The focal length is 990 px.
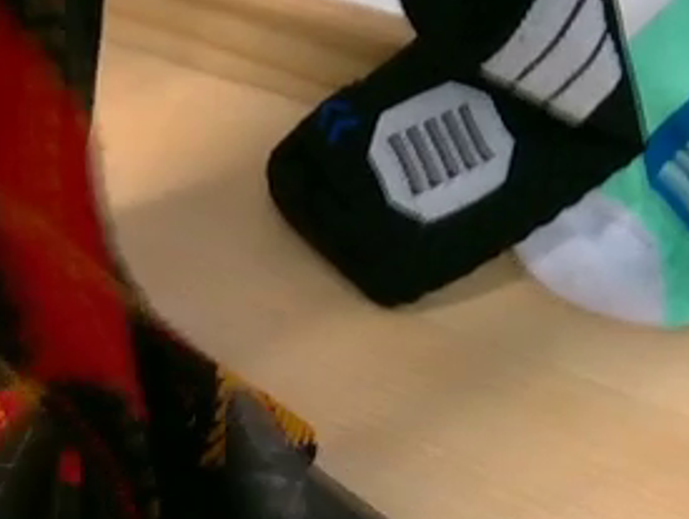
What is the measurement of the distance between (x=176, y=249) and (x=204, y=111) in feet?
0.240

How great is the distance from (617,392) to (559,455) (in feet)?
0.109

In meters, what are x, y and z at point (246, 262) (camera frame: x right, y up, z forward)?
(-0.038, -0.001, 0.372)

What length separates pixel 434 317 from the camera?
0.365 m

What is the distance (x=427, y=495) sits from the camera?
32.4cm

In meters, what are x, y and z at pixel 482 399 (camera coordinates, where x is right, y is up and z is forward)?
(0.045, -0.048, 0.348)

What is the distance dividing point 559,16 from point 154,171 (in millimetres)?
167

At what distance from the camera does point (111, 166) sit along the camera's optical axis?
1.289 ft

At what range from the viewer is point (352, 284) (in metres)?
0.370

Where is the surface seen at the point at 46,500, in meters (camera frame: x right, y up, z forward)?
(-0.031, -0.025, 0.098)

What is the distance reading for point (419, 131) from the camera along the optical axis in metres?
0.358

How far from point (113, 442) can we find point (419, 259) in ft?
0.800

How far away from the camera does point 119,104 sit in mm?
414

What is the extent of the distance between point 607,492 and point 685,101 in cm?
13.2

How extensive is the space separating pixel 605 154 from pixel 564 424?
0.298 ft

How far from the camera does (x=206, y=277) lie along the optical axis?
36.6 centimetres

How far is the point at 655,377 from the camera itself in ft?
1.180

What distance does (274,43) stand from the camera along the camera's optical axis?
0.406m

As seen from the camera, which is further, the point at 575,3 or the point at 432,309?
the point at 432,309
